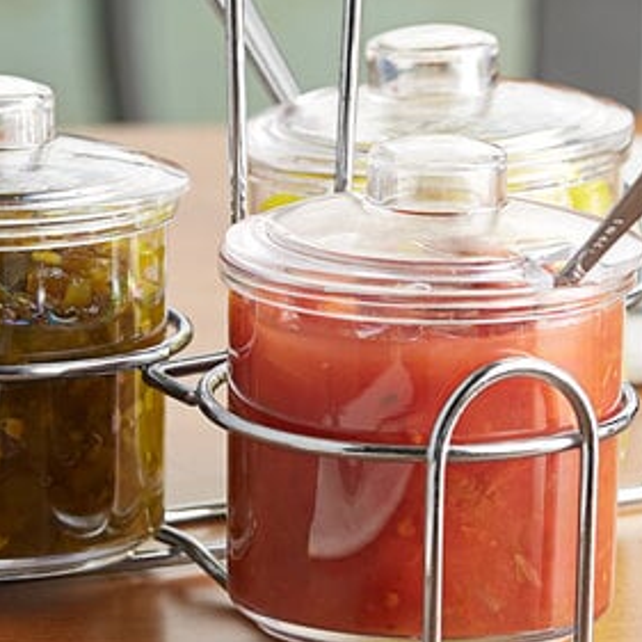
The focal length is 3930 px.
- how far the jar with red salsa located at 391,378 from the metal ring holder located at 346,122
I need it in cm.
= 9.1
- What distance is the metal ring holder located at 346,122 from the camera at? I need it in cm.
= 82.9
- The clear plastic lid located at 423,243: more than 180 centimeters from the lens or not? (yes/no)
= No.
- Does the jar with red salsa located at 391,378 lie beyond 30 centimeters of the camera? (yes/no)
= Yes.
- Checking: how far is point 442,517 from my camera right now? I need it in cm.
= 74.7
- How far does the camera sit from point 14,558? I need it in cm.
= 79.9
